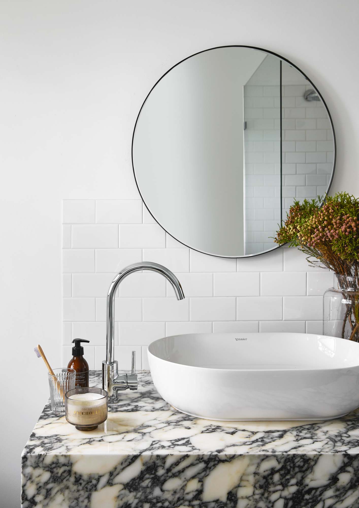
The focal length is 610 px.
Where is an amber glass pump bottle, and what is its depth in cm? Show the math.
Pixel: (79, 364)
Opposite edges: (76, 338), (81, 387)
Size in pixels = √((81 - 76)² + (387 - 338)²) = 49 px
True size ≈ 12.8 cm
Depth = focal length · true size / size in pixels = 610 · 12.8 / 49 = 159.3 cm
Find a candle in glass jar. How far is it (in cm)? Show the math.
Pixel: (86, 407)
Opposite edges: (69, 422), (104, 390)
Size in pixels = √((104 - 69)² + (422 - 390)²) = 47 px
True size ≈ 11.1 cm
Depth = focal length · true size / size in pixels = 610 · 11.1 / 47 = 144.1 cm
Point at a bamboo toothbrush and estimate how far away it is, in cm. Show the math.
Pixel: (47, 364)
Opposite edges: (36, 346), (64, 399)
Size in pixels = √((64 - 36)² + (399 - 346)²) = 60 px
True size ≈ 15.5 cm
Depth = focal length · true size / size in pixels = 610 · 15.5 / 60 = 157.6 cm
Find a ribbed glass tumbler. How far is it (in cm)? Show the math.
Pixel: (60, 388)
Opposite edges: (55, 414), (65, 368)
Size in pixels = √((65 - 55)² + (414 - 368)²) = 47 px
True size ≈ 11.8 cm
Depth = focal length · true size / size in pixels = 610 · 11.8 / 47 = 153.1 cm
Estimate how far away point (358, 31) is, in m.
1.857
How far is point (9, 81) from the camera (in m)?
1.852
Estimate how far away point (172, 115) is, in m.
1.847
